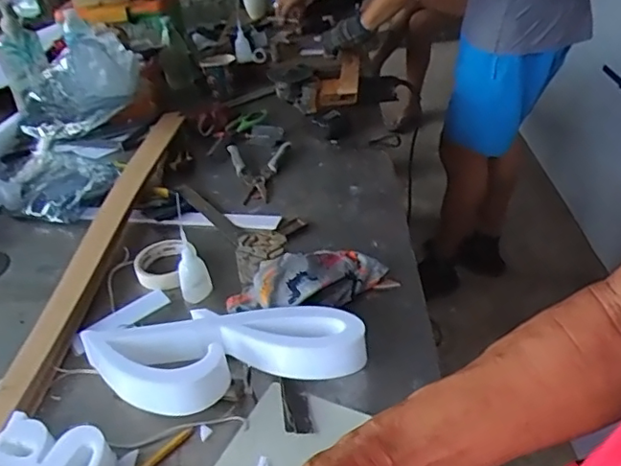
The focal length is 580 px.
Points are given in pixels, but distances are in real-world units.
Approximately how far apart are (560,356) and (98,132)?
110.5cm

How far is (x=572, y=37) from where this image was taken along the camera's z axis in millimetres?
1366

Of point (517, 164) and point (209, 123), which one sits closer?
point (209, 123)

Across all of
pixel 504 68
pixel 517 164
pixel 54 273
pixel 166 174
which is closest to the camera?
pixel 54 273

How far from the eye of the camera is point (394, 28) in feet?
8.998

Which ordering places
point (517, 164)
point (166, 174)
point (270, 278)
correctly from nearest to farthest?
point (270, 278) → point (166, 174) → point (517, 164)

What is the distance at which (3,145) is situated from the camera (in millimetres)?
1242

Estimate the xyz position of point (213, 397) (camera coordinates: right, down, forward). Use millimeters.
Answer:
(-103, 174, 612)

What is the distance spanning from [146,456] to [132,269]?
12.17 inches

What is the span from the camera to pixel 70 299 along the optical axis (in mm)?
803

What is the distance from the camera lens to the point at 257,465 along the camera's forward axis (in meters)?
0.580

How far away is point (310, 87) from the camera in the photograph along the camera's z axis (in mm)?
1251

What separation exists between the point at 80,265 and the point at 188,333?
0.255m

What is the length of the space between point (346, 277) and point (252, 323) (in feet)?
0.488

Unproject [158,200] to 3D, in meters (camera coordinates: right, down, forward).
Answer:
(-0.256, -0.054, 0.978)

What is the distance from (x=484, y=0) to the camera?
1.338 meters

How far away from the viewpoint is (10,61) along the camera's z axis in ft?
4.061

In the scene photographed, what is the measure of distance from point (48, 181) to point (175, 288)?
41.3 cm

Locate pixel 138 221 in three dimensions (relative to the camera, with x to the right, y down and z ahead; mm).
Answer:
(-286, -20, 962)

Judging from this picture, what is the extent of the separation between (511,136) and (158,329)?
1.100 meters

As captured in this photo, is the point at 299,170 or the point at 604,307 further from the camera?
the point at 299,170

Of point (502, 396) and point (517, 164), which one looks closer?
point (502, 396)

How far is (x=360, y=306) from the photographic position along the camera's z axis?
768 mm
